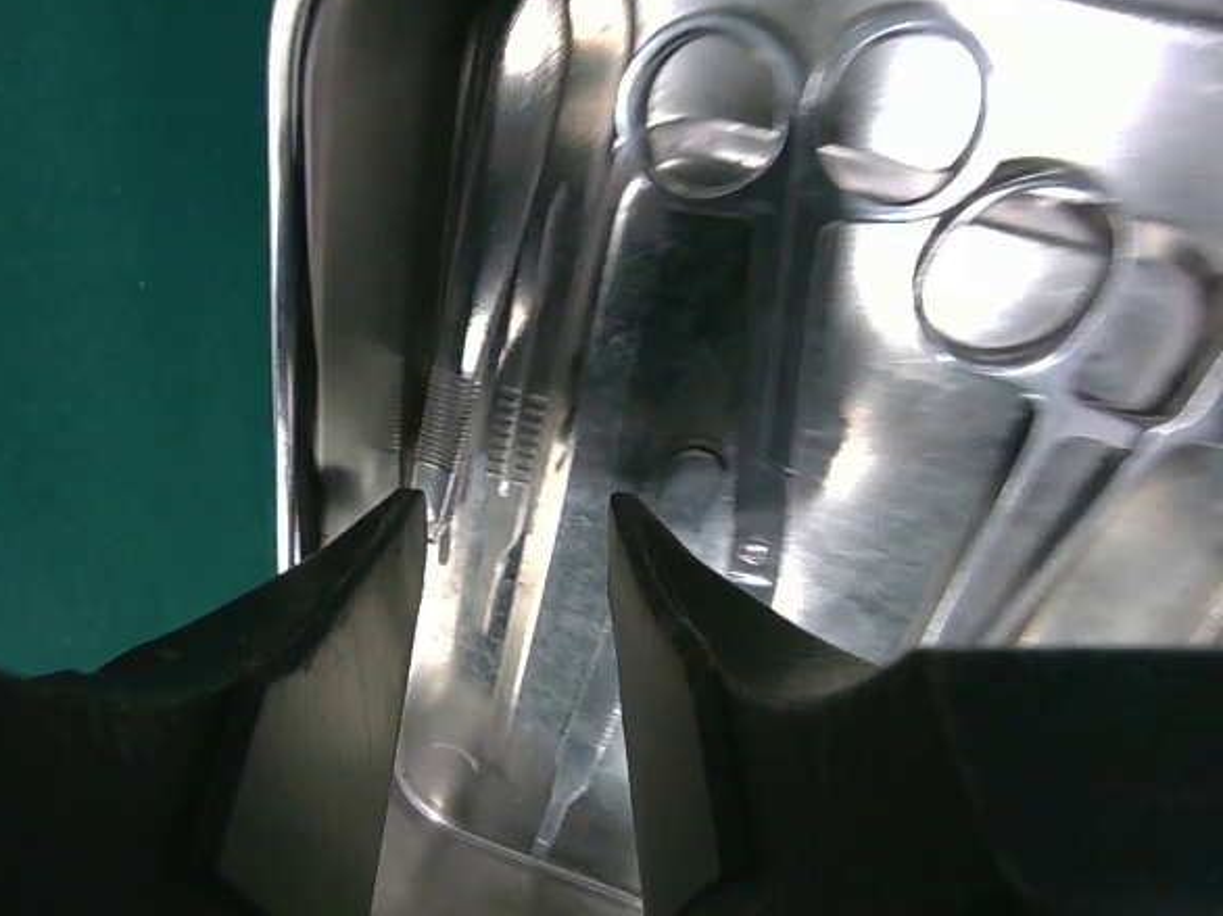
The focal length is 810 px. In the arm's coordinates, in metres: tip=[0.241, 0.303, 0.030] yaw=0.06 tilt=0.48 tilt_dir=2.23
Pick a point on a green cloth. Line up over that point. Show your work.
Green cloth: pixel (80, 435)
Where the gripper would land: (533, 483)
Error right in the picture ~ -0.113 m
Error up in the picture ~ -0.008 m (measured parallel to the ground, though from here the point appears above the landing spot)
Picture right, in the arm's axes = (cos(yaw), sin(yaw)) = (cos(0.06), sin(0.06)) = (0.998, 0.060)
Picture up, in the arm's axes = (-sin(yaw), cos(yaw)) = (-0.060, 0.998)
Move = error right * picture right + error up * picture up = -0.113 * (0.998, 0.060) + (-0.008) * (-0.060, 0.998) = (-0.112, -0.015) m
New position = tip + move = (0.241, 0.303) + (-0.112, -0.015) = (0.129, 0.288) m
Distance to move = sqrt((-0.112)**2 + (-0.015)**2) = 0.113 m
Lined up to begin with (within 0.02 m)? 0.113 >= 0.02, so no
